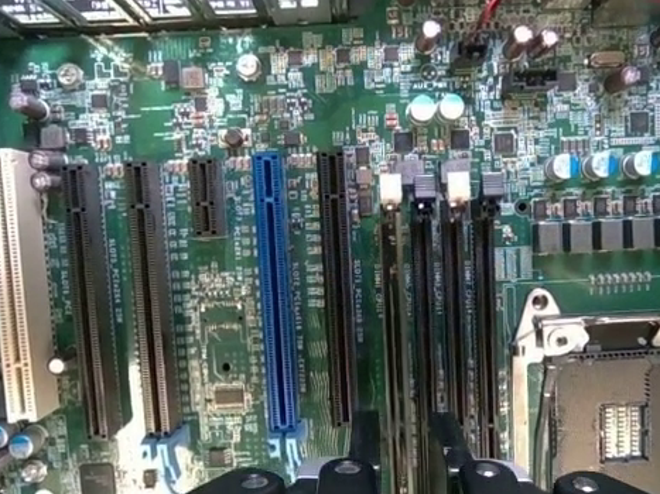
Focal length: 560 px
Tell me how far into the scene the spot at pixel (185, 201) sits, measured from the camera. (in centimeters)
I'd estimate 19.1 cm.
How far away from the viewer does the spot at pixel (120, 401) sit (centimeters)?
Its depth is about 19.1 cm.
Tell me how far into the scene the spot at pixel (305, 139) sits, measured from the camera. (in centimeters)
Maybe 18.8 cm.
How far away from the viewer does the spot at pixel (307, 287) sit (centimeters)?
I'd estimate 18.9 cm.
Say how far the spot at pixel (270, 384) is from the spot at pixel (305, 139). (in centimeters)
approx 8.2 cm
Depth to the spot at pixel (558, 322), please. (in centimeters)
I'd estimate 18.2 cm.
